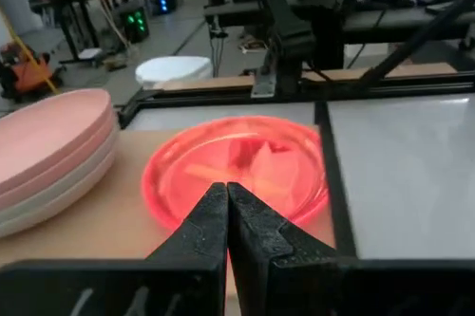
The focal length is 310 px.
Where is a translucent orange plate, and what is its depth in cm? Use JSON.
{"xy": [258, 151], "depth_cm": 30.2}
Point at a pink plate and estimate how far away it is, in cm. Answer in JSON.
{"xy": [18, 146], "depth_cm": 35.6}
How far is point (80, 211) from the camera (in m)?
0.272
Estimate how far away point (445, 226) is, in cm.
36.1
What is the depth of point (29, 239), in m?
0.253
